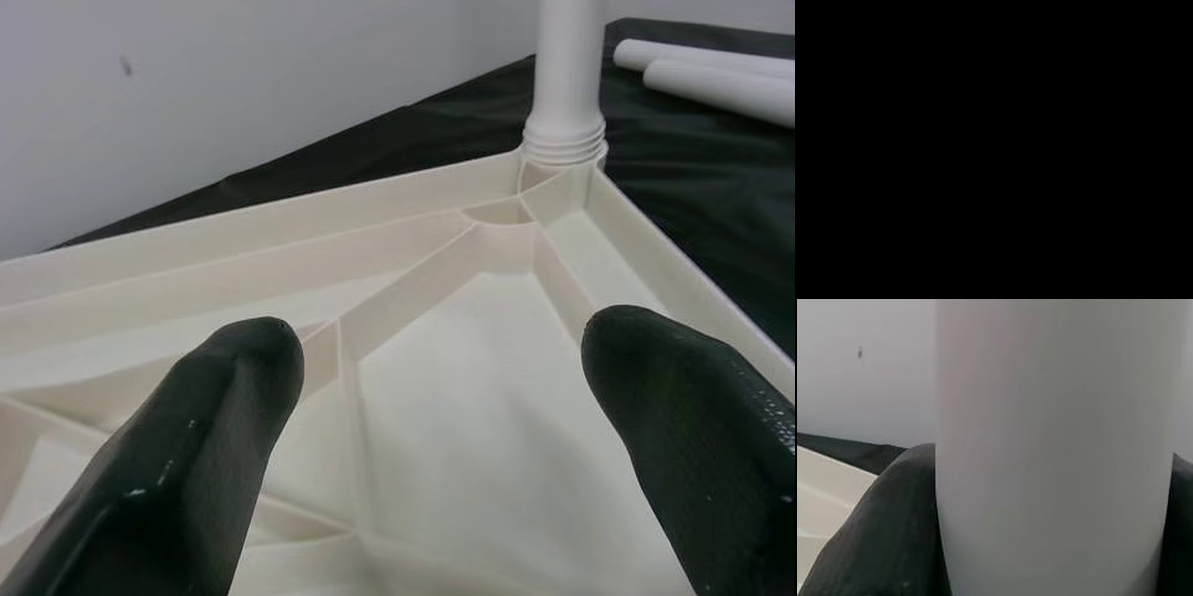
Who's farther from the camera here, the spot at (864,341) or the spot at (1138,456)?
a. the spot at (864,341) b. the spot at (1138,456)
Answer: a
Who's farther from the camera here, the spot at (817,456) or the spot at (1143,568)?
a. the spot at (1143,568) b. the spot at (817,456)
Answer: b
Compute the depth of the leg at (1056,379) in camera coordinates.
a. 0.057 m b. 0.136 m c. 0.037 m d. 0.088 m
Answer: a
